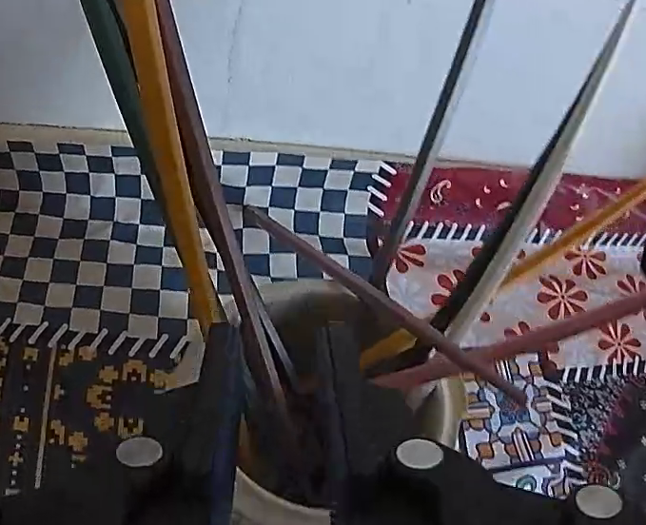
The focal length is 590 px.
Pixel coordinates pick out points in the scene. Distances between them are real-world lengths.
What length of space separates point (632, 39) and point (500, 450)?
238 mm

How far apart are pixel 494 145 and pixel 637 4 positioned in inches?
4.87

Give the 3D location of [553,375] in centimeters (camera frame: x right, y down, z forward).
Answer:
(13.5, 6.8, 32.2)

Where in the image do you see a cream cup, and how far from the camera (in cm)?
[441,410], 19.1 cm

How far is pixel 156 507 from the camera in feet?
0.239

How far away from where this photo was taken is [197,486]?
7.7 cm

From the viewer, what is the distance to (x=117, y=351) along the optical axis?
0.272 metres

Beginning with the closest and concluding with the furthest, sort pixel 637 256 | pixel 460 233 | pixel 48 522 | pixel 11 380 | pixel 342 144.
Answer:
pixel 48 522 < pixel 11 380 < pixel 342 144 < pixel 460 233 < pixel 637 256

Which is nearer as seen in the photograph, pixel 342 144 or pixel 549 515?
pixel 549 515

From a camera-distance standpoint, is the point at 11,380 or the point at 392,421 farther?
the point at 11,380

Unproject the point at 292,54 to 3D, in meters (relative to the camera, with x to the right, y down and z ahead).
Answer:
(-0.014, -0.103, 0.277)

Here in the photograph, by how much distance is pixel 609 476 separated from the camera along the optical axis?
0.287m

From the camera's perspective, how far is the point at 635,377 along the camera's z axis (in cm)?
33.5

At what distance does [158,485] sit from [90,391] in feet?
0.668

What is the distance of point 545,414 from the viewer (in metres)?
0.306

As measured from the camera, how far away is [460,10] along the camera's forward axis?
0.265 meters

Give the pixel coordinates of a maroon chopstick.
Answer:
[332, 267]

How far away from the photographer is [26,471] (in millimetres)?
225

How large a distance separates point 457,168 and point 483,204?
0.036m
